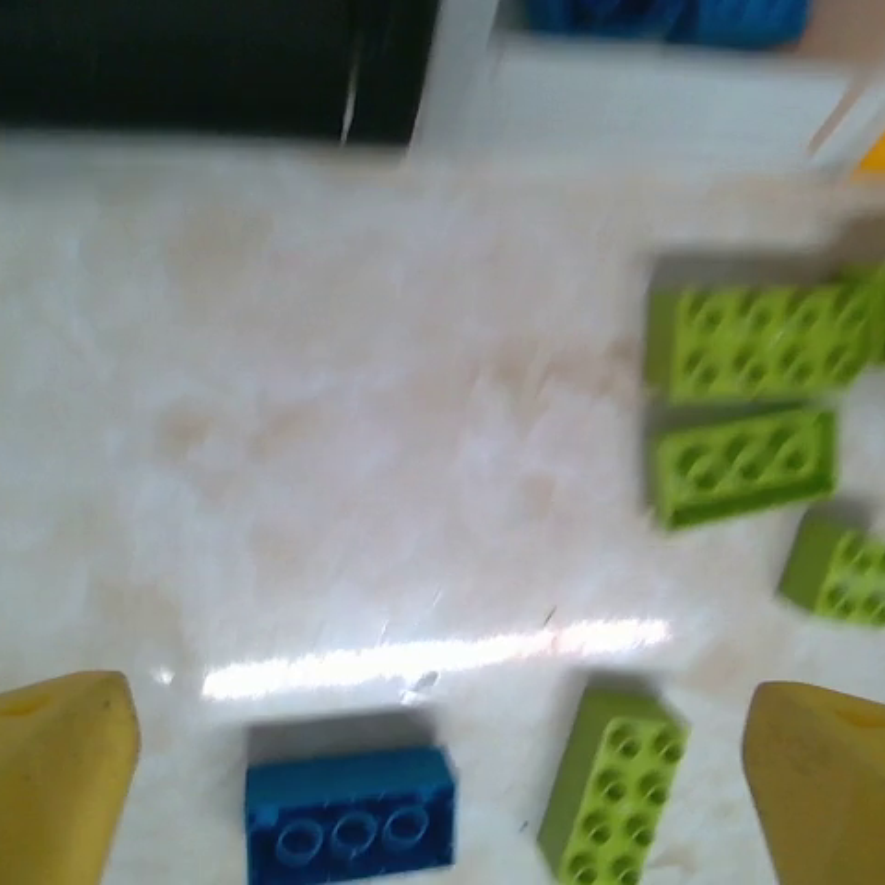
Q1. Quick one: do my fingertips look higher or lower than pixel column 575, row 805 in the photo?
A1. In the photo, the fingertips appear higher than pixel column 575, row 805.

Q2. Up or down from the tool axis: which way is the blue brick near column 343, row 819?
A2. For pointing at the blue brick near column 343, row 819, the required vertical shift in the gripper's frame is down.

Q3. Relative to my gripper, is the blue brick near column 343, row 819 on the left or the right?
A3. Left.

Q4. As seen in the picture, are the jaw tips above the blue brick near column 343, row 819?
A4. Yes.

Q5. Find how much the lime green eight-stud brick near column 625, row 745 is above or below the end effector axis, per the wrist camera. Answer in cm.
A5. The lime green eight-stud brick near column 625, row 745 is 12.1 cm down.

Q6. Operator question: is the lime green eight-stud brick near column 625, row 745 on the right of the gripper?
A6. Yes.

